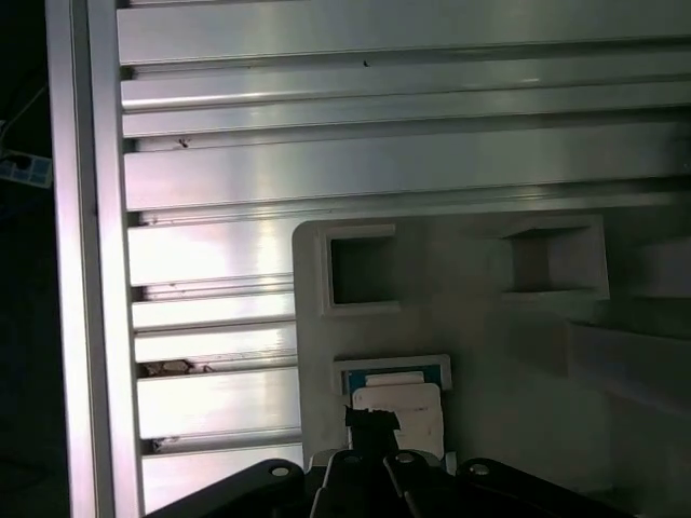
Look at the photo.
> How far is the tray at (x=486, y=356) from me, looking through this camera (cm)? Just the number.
22.2
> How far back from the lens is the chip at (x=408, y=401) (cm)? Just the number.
20.5
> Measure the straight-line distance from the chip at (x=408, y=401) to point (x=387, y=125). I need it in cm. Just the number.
14.5
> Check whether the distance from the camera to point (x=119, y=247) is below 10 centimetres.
no
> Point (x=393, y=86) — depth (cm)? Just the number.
23.4
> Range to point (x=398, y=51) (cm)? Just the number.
23.5
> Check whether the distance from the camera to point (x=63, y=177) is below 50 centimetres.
yes
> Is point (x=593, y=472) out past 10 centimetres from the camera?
yes
